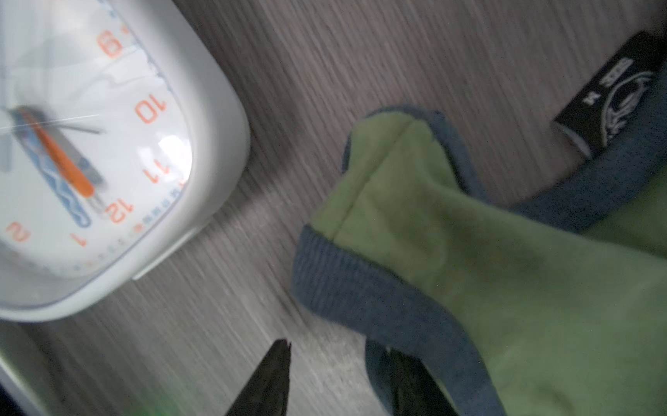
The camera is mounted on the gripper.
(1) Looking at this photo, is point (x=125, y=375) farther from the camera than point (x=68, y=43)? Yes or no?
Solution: yes
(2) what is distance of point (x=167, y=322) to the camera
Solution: 113 millimetres
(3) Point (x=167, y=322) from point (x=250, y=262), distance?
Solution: 46 millimetres
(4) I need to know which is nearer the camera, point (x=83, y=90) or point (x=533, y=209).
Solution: point (x=83, y=90)
